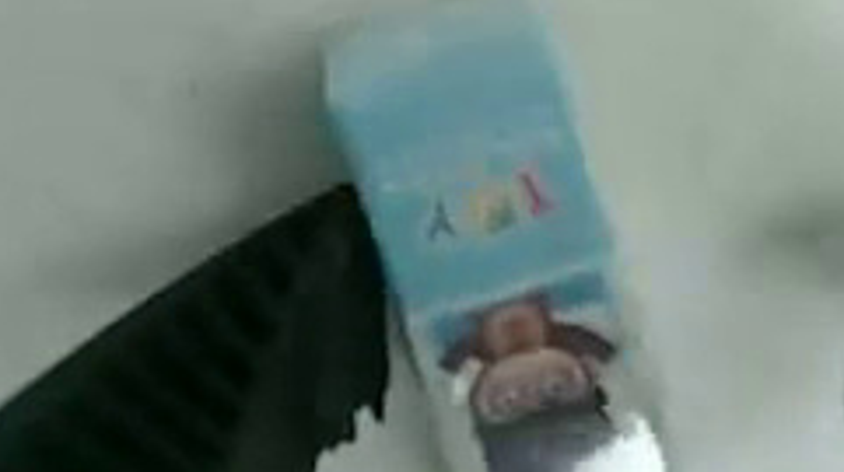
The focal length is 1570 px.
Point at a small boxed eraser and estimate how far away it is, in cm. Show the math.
Location: (446, 99)
Endpoints: (440, 434), (644, 369)
Size in the image = √((644 - 440)² + (434 - 369)²) = 214 px
True size ≈ 1.6 cm
Distance = focal length × true size / size in the image = 1570 × 1.6 / 214 = 11.7 cm
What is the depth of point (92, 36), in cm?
12.6
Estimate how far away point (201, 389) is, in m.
0.104
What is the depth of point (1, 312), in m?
0.129
